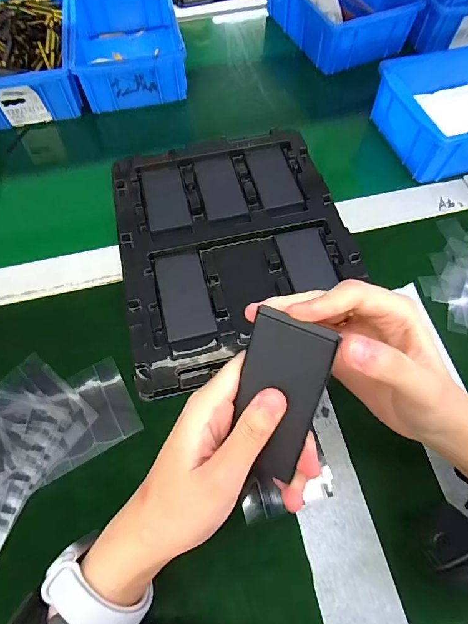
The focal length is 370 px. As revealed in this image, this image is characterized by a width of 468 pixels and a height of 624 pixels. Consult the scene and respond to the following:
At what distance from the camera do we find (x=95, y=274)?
0.359 m

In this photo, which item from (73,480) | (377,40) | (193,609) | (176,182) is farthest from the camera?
(377,40)

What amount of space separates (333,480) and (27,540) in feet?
0.734

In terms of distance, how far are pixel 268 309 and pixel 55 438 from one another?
0.697ft

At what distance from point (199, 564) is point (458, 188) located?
1.405ft

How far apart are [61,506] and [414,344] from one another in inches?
10.38

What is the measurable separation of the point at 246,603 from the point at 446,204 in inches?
15.69

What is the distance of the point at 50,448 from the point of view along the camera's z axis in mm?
293

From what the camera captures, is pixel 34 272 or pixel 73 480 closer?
pixel 73 480

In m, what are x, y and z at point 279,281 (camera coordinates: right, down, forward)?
(0.042, -0.029, 0.345)

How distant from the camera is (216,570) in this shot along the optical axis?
25.9 centimetres

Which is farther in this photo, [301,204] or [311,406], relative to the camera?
[301,204]

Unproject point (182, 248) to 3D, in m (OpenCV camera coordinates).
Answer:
(-0.051, -0.063, 0.361)

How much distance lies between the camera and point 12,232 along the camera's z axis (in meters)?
0.546

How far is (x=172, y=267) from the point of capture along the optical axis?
0.354 m

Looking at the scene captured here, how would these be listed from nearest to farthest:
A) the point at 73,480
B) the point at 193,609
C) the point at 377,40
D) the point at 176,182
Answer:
the point at 193,609, the point at 73,480, the point at 176,182, the point at 377,40

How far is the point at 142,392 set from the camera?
308 millimetres

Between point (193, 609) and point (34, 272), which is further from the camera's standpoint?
point (34, 272)

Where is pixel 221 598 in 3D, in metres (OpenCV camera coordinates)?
(-0.009, 0.187, 0.253)

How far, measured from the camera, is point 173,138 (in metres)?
0.528

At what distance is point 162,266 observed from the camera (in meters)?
0.354

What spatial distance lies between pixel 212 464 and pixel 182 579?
119mm

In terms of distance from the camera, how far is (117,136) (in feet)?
1.635
